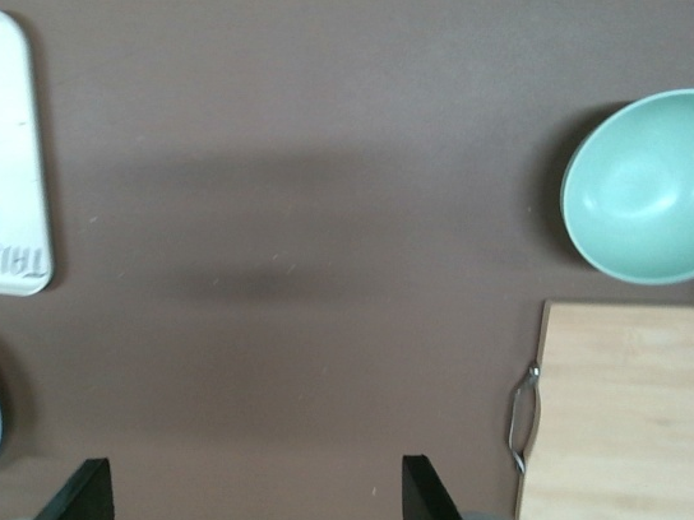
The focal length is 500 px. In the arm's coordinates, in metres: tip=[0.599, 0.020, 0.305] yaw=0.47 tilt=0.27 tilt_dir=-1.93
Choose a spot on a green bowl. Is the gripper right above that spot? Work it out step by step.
Green bowl: at (629, 181)
Where the gripper would land: (341, 255)
Error right in the image ≈ 0.223 m
Error up in the image ≈ 0.067 m
Image right, in the arm's axes = (cos(yaw), sin(yaw)) = (cos(0.47), sin(0.47)) = (0.892, 0.453)
Image up, in the arm's axes = (-sin(yaw), cos(yaw)) = (-0.453, 0.892)
Move = error right · image right + error up · image up = 0.223 · (0.892, 0.453) + 0.067 · (-0.453, 0.892) = (0.169, 0.161) m
Target = tip + move = (0.599, 0.020) + (0.169, 0.161) = (0.768, 0.181) m
Distance to move = √(0.169² + 0.161²) = 0.233 m
Lined up (within 0.02 m)? 0.233 ≥ 0.02, so no
